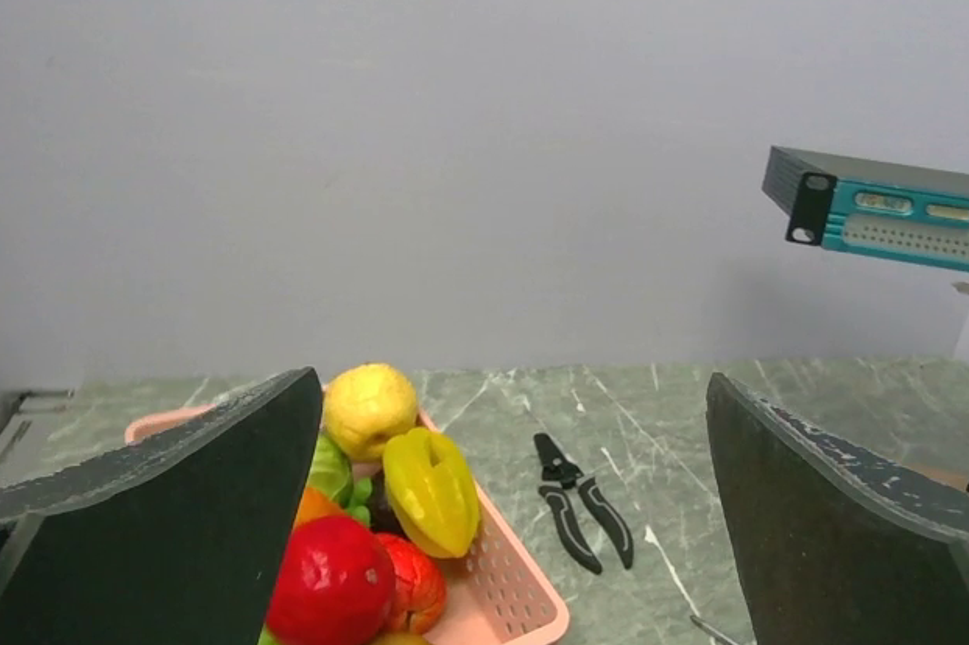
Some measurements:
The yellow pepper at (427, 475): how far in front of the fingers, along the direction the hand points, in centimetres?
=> 11.5 cm in the pointing direction.
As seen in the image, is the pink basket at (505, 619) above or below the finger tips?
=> In the image, the pink basket at (505, 619) is below the finger tips.
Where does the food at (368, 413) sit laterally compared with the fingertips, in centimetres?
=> It comes to 12.1 cm left.
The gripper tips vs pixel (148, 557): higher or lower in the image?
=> In the image, the gripper tips appear higher than pixel (148, 557).
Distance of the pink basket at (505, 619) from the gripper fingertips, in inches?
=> Around 13.7 in, I'd say.
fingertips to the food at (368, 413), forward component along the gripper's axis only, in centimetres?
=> The food at (368, 413) is 17.1 cm ahead.
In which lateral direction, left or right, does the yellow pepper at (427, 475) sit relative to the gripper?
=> It's left for the yellow pepper at (427, 475).
